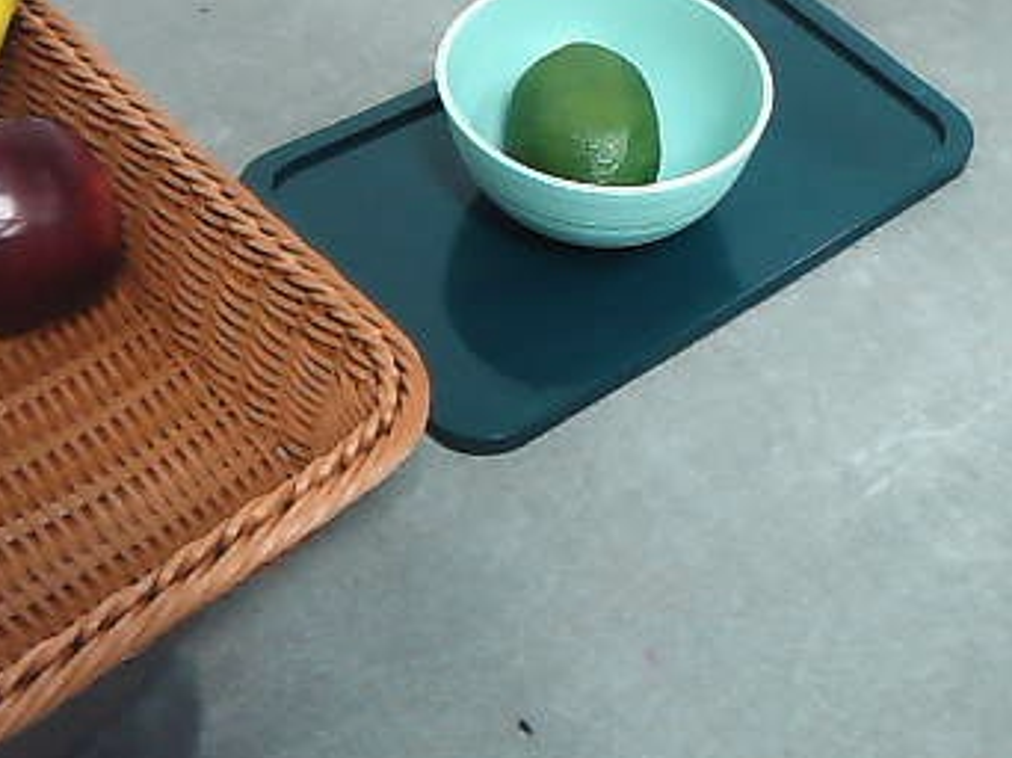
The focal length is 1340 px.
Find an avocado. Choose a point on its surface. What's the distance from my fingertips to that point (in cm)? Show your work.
Where the fingertips would meet: at (674, 676), depth ≈ 12.3 cm
Avocado: at (587, 116), depth ≈ 48.3 cm
Forward = object depth - fingertip depth = 48.3 - 12.3 = 36.0 cm
Right of the fingertips ≈ -2.9 cm
Down from the fingertips ≈ -11.5 cm
Distance = sqrt(forward^2 + right^2 + down^2) = sqrt(36.0^2 + (-2.9)^2 + (-11.5)^2) = 37.9 cm
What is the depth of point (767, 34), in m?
0.593
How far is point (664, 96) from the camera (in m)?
0.522
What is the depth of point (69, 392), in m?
0.437
